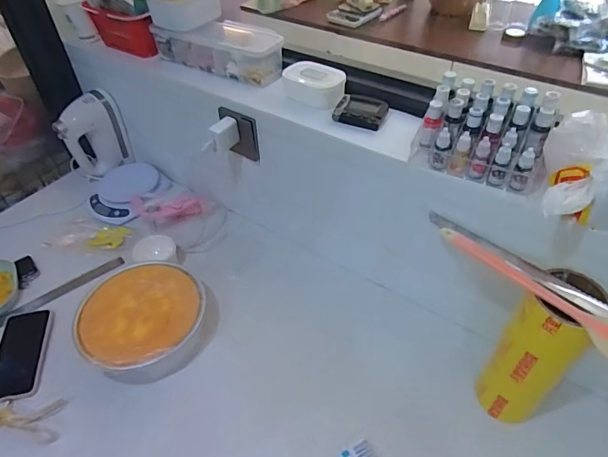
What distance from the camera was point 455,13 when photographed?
1462mm

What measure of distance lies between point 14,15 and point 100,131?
0.843 feet

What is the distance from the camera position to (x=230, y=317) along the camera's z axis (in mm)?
824

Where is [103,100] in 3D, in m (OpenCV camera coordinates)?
(-0.436, -0.278, 0.953)

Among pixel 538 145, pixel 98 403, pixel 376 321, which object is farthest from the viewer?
pixel 376 321

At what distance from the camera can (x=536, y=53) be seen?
130.0cm

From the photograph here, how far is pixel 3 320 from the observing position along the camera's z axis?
2.701 ft

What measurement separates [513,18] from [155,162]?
1171 mm

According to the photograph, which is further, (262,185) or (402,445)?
(262,185)

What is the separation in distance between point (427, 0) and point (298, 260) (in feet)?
3.763

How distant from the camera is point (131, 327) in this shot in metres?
0.712

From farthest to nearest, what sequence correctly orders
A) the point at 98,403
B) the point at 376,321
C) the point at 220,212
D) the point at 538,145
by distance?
the point at 220,212 > the point at 376,321 > the point at 98,403 > the point at 538,145

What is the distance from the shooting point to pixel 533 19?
1321 millimetres

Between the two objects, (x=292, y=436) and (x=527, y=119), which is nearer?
(x=527, y=119)

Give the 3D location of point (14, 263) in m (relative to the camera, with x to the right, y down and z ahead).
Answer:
(-0.579, 0.070, 0.874)

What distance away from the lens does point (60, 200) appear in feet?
3.290

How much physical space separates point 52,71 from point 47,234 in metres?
0.348

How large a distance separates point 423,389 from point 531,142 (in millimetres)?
405

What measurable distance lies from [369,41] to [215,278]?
3.378 feet

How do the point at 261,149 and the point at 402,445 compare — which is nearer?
the point at 402,445

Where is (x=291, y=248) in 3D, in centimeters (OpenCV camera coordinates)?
(-2.6, 4.3, 93.4)

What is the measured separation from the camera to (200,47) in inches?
30.98

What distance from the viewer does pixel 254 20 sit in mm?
1519
